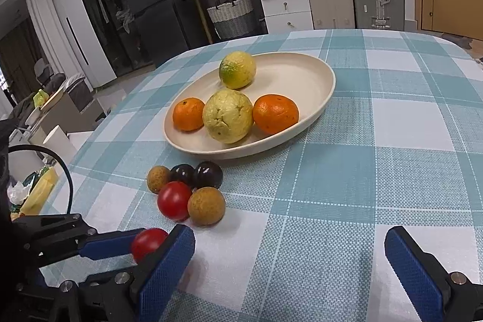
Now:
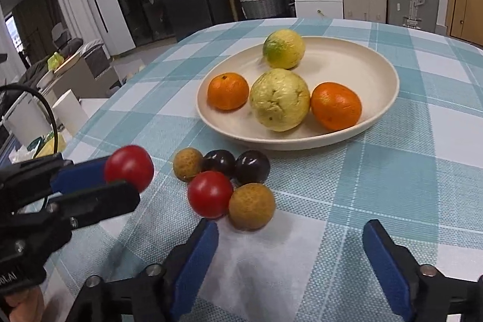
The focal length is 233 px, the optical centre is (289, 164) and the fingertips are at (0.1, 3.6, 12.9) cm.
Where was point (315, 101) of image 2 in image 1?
[255, 113]
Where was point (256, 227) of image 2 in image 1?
[210, 223]
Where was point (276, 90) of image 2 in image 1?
[220, 108]
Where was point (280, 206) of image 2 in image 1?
[231, 205]
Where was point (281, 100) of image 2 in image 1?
[224, 117]
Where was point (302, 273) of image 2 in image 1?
[248, 258]
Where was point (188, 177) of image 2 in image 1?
[158, 189]
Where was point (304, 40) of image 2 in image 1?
[254, 59]
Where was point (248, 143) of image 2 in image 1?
[203, 155]
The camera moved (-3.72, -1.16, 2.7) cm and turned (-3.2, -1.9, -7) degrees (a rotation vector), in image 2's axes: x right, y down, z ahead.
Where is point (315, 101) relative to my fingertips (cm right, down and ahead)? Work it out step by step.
In image 1: (255, 113)
Lens distortion: small
With the camera's turn undone = (255, 113) rotated by (3.2, 1.9, 7) degrees = (270, 96)
Parallax in x = 270 - 315 = -45 px
Pixels from centre = 270 - 289 = -19 px
Depth = (focal length · move right - pixels from centre · move ahead) / parallax = (233 · (-3.72) - (-19) · 2.7) / (-45) = (-866.76 - (-51.3)) / (-45) = -815.46 / (-45) = 18.1 cm
Right of the camera = (x - centre x) · depth / focal length = (315 - 289) · 18.1 / 233 = 2.0 cm
Down from the camera = (y - centre y) · depth / focal length = (101 - 164) · 18.1 / 233 = -4.9 cm
From the fingertips = (right, down, depth) - fingertips = (2.0, -4.9, 18.1) - (0.1, 3.6, 12.9) = (1.9, -8.5, 5.2) cm
Is that point where the fingertips would close? no
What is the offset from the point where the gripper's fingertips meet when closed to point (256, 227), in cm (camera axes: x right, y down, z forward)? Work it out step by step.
In image 1: (210, 223)
Lens distortion: too large to triangulate
Depth ≈ 13.8 cm
Right of the camera ≈ -2.1 cm
Down from the camera ≈ 3.9 cm
From the fingertips = (right, down, depth) - fingertips = (-2.1, 3.9, 13.8) - (0.1, 3.6, 12.9) = (-2.2, 0.3, 0.9) cm
Is that point where the fingertips would close? maybe
